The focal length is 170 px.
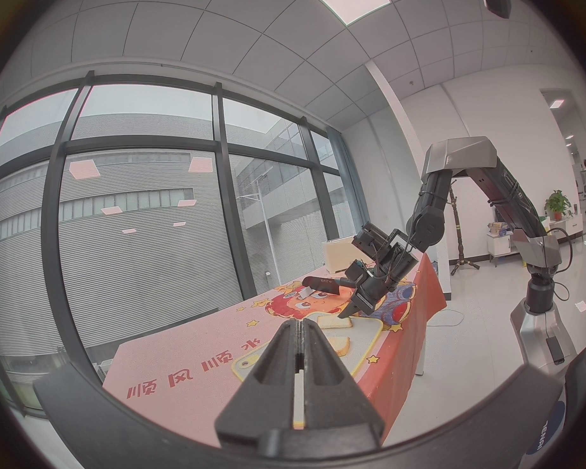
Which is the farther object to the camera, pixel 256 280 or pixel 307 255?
pixel 307 255

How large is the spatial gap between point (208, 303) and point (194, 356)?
1072 mm

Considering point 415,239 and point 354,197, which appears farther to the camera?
point 354,197

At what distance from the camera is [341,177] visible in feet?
9.107

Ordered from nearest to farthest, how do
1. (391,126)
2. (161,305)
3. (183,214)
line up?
(161,305) < (183,214) < (391,126)

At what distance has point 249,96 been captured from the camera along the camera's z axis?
176.3cm

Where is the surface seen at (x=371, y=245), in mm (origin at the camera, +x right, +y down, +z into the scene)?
(150, 21, 297)

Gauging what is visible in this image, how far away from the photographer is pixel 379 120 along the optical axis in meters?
2.425

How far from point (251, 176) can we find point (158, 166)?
89.8cm

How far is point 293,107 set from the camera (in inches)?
84.48

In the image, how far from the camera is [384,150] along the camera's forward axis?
2479 millimetres

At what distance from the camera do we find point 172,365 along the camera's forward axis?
0.250 meters

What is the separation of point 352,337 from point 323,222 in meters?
2.110

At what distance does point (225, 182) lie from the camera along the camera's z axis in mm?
1360

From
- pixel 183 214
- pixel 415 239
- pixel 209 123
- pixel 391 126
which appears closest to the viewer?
pixel 415 239

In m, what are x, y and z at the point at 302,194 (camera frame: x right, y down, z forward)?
(0.123, -0.524, 2.139)

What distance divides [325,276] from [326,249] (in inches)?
5.33

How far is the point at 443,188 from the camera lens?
23.2cm

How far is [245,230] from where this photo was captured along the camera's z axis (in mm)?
1514

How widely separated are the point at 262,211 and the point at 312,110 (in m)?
2.014

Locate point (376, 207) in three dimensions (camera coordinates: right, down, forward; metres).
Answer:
(1.499, -0.483, 2.765)

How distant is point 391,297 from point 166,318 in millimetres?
1429

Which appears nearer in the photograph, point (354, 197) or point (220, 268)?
point (220, 268)
